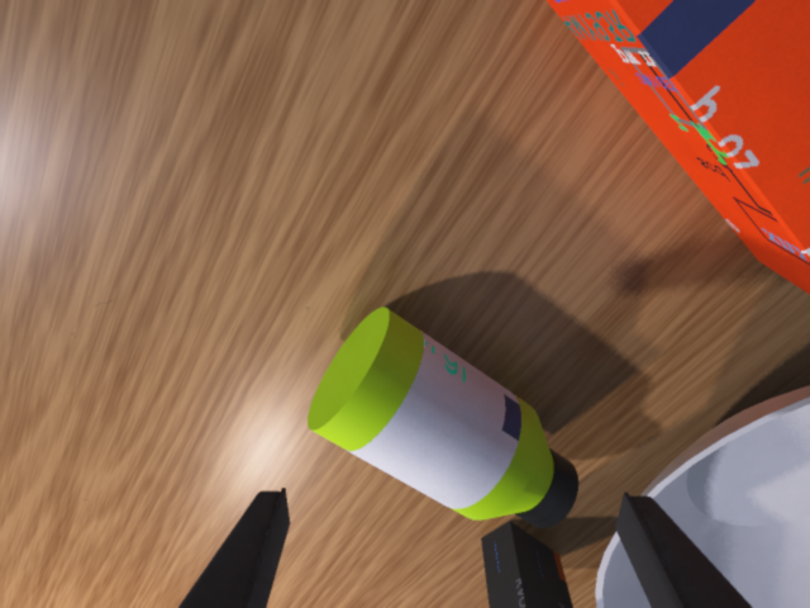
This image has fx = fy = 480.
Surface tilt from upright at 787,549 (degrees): 51°
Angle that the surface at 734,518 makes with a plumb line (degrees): 88°
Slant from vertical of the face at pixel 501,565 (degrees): 0°
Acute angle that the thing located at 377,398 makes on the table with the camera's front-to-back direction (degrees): 55°
